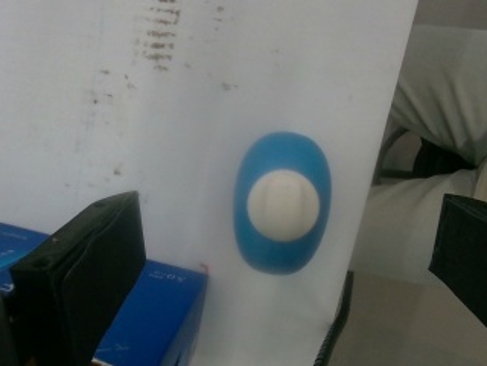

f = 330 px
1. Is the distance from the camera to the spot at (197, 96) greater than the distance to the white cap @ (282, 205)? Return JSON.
{"answer": true}
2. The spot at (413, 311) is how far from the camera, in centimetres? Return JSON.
{"answer_cm": 96.2}
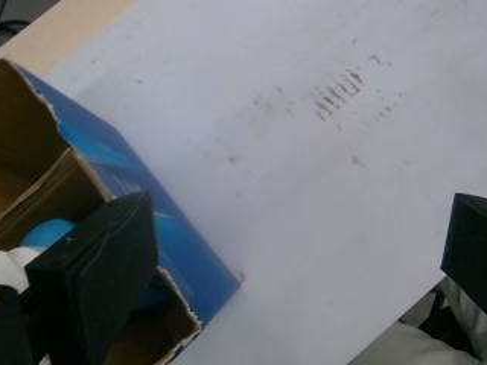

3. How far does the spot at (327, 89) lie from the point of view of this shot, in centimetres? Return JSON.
{"answer_cm": 39.4}
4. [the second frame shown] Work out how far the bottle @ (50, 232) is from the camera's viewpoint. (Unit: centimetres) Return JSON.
{"answer_cm": 23.2}
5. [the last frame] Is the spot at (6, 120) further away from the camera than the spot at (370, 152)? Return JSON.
{"answer": false}
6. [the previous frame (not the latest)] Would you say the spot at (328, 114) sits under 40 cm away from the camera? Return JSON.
{"answer": true}
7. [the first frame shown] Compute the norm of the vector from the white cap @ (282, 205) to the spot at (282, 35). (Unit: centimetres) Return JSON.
{"answer_cm": 23.3}
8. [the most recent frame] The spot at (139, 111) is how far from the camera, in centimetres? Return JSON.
{"answer_cm": 41.7}
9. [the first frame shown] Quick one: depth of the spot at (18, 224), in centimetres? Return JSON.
{"answer_cm": 36.9}
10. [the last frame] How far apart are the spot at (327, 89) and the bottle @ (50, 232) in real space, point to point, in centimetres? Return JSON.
{"answer_cm": 31.9}
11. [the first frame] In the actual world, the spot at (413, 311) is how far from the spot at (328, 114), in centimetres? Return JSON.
{"answer_cm": 88.7}
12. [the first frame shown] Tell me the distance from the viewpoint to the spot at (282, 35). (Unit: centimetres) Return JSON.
{"answer_cm": 32.1}
